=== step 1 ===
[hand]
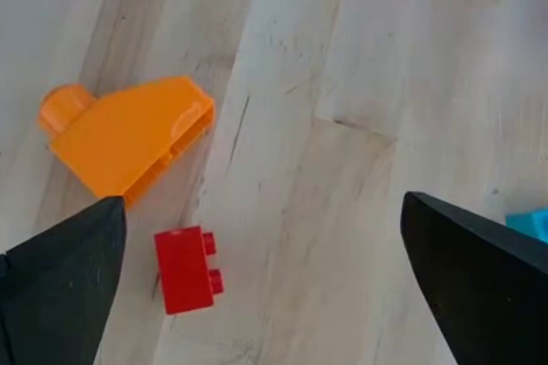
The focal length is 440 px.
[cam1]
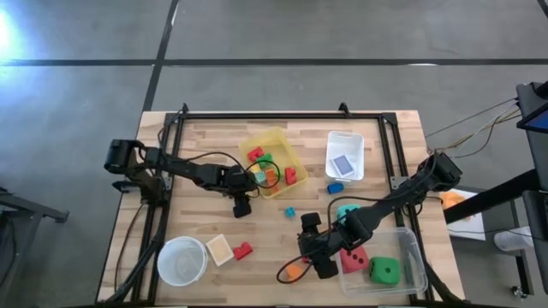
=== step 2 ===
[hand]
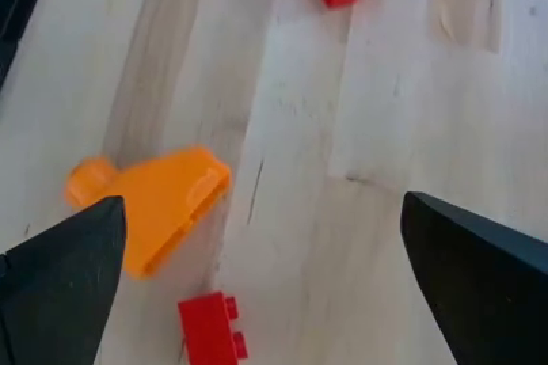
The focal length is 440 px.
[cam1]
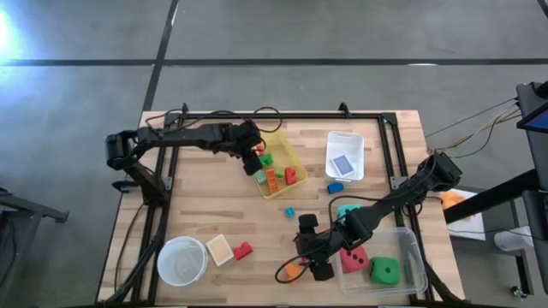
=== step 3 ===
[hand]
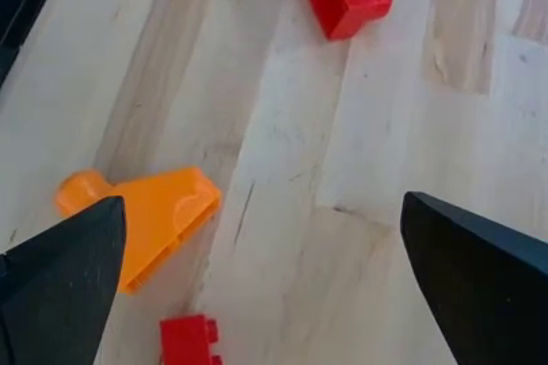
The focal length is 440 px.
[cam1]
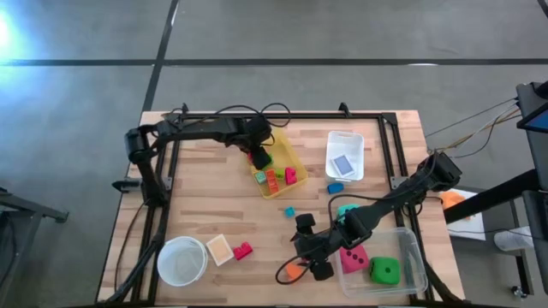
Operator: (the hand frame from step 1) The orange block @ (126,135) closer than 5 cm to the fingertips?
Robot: No.
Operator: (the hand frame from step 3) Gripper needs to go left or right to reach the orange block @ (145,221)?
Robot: left
